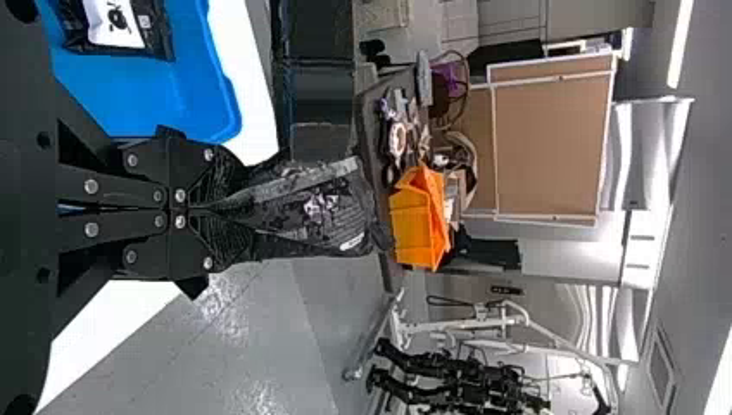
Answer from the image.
1. How far into the scene is the point at (x=308, y=286), counting from the camera?
2.26 metres.
2. distance camera the point at (x=568, y=19)
I'd estimate 4.95 metres.
3. The point at (x=553, y=298): less than 10 metres from camera? True or false?
True.
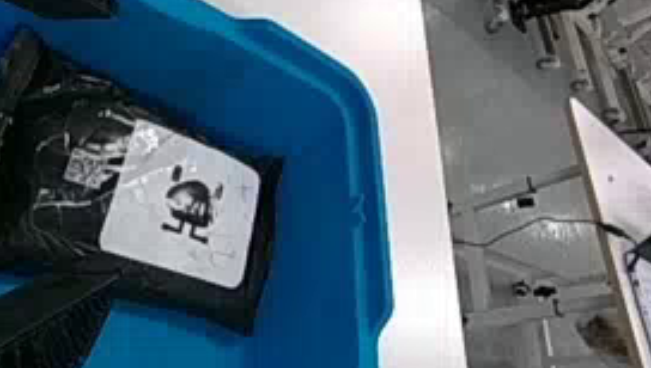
4. How far into the scene is the point at (x=96, y=201), counting from the camera?
0.19 metres.
5. distance camera the point at (x=309, y=189)
I'd estimate 0.26 metres.
6. The point at (x=175, y=99): less than 0.34 metres from camera? True or false?
True.
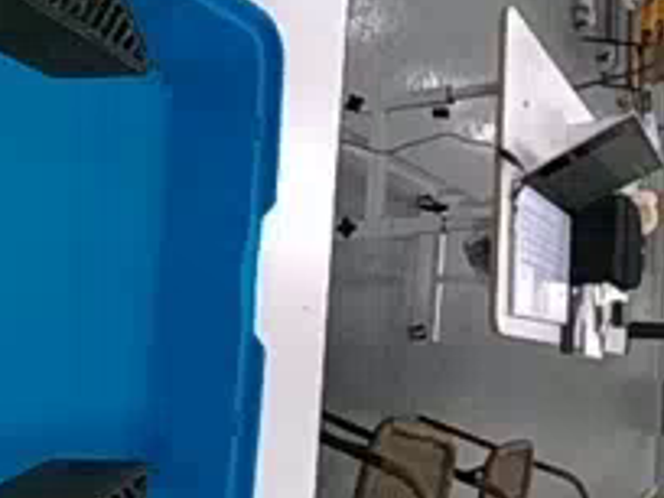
7. How far into the scene is the point at (x=372, y=353), counting from the camera?
2.27 metres.
8. distance camera the point at (x=43, y=330)
I'd estimate 0.39 metres.
9. The point at (x=548, y=96): less than 2.1 metres from camera? True or false?
True.
